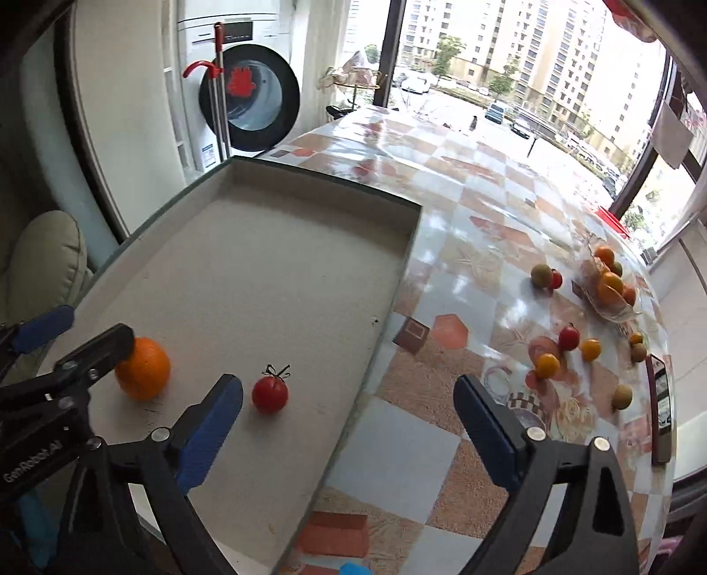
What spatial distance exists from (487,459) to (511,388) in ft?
0.420

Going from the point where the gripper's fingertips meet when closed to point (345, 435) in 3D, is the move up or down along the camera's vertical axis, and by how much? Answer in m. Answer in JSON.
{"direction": "down", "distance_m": 0.040}

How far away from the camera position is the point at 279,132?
885mm

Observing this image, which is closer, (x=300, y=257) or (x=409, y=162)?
(x=300, y=257)

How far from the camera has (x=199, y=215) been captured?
237 mm

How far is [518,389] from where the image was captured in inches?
6.76

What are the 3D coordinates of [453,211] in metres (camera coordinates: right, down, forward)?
(0.126, -0.107, 0.289)

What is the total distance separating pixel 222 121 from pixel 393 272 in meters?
0.722

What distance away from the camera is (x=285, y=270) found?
0.208m

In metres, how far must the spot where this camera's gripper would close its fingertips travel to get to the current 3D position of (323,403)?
0.037

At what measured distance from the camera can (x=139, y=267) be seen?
7.51 inches

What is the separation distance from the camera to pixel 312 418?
0.484ft

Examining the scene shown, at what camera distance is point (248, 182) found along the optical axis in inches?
10.39

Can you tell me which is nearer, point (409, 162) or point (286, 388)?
point (286, 388)

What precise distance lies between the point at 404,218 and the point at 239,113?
106.1 cm

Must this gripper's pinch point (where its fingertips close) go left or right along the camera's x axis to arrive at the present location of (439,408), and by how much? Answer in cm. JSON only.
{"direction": "right", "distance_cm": 5.9}

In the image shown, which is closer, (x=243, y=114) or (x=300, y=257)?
(x=300, y=257)

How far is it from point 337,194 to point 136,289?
0.664ft

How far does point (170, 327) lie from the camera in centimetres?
16.6

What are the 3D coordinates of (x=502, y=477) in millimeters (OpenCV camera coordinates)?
(48, 53, 60)

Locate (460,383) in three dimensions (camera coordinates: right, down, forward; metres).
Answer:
(0.046, 0.033, 0.101)

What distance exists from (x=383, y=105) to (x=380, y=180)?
158.4cm

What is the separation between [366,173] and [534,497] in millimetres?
344

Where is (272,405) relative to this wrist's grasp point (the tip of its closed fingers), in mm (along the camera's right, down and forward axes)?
(-42, 20, 9)

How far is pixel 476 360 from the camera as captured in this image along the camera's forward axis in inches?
7.22

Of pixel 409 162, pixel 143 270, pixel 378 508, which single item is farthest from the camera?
pixel 409 162

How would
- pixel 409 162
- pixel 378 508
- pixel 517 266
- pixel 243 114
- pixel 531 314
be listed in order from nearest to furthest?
pixel 378 508 → pixel 531 314 → pixel 517 266 → pixel 409 162 → pixel 243 114
